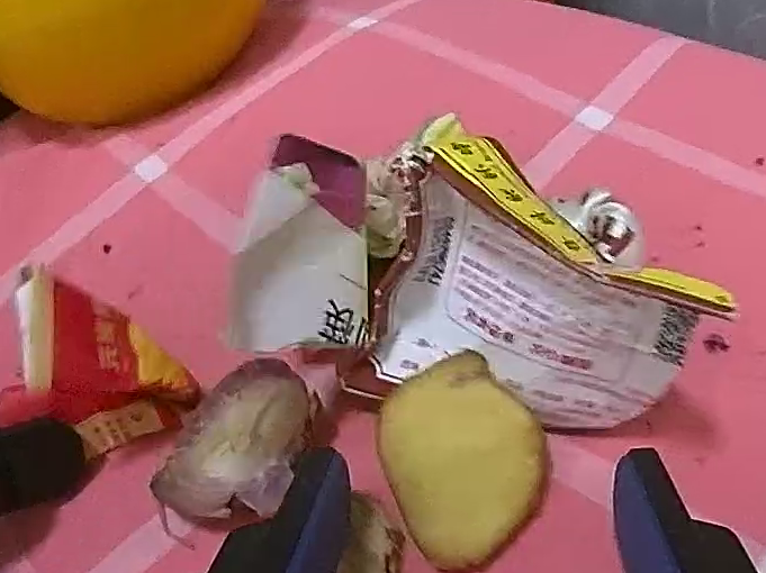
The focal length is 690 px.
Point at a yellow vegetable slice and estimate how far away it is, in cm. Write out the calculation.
Position in the image: (463, 455)
Opposite edges: (398, 385), (518, 535)
Size in the image = √((518 − 398)² + (535 − 385)²) = 192 px
Actual size ≈ 3.8 cm
Distance = focal length × actual size ÷ size in the image = 690 × 3.8 ÷ 192 = 13.7 cm
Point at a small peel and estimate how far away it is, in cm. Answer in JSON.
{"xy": [372, 552], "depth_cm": 12.1}
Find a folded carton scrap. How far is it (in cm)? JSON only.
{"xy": [299, 266], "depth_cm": 12.7}
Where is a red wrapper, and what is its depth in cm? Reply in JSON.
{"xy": [101, 361], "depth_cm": 13.1}
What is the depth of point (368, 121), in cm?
21.9
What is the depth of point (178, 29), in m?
0.215
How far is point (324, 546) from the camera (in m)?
0.098
